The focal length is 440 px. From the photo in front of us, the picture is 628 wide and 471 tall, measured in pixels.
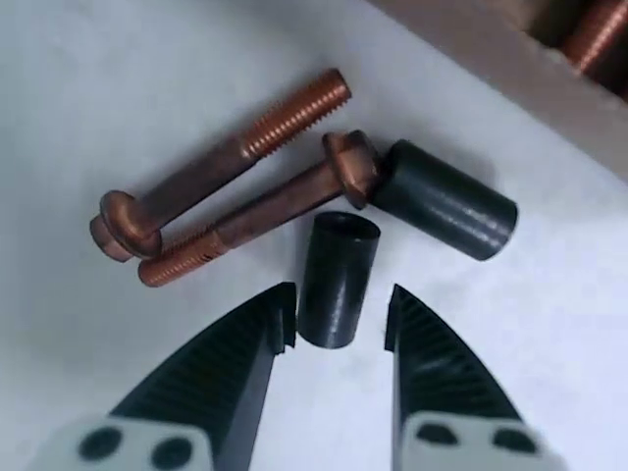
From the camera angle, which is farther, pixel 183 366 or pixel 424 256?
pixel 424 256

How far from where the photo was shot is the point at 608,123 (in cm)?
11.8

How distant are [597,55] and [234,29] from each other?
0.090m

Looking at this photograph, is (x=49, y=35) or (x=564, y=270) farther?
(x=564, y=270)

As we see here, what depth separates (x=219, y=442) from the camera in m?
0.079

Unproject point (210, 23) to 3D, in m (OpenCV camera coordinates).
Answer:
(-0.027, -0.051, 0.107)

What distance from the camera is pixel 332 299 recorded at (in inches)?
4.99

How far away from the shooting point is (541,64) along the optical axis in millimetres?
112

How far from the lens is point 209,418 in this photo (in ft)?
0.275

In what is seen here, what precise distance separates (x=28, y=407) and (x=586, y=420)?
0.660ft

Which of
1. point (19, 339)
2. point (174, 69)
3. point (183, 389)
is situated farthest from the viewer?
point (19, 339)

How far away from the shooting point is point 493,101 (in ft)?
0.384

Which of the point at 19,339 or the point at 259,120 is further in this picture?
the point at 19,339

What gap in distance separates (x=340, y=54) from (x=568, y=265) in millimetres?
94

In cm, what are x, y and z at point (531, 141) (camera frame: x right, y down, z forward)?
(5.7, -2.6, 12.2)

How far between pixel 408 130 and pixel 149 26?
70mm

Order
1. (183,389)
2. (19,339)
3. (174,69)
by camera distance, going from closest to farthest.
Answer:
(183,389)
(174,69)
(19,339)

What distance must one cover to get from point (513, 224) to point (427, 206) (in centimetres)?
2.5

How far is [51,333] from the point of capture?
147 mm

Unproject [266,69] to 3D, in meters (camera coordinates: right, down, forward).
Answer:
(-0.014, -0.042, 0.111)

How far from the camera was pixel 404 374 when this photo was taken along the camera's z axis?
9.4cm

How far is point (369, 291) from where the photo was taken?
0.468 ft

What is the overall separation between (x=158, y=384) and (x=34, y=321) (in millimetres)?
81
